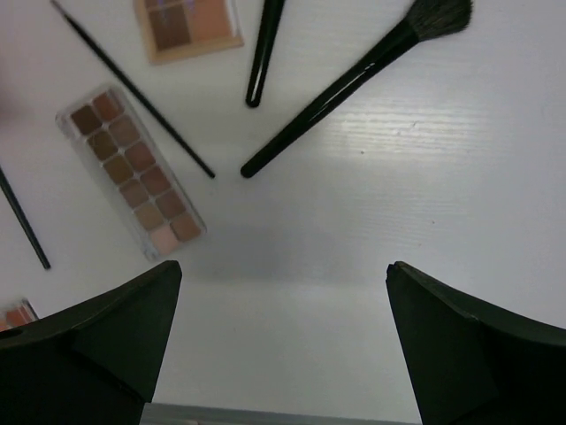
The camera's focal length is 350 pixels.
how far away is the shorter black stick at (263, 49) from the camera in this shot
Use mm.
~235 mm.

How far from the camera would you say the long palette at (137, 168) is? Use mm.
~263 mm.

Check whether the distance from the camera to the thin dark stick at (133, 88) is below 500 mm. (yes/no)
Yes.

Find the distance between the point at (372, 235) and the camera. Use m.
~0.271 m.

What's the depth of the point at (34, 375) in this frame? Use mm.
~63 mm.

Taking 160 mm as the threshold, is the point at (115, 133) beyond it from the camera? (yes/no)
Yes.

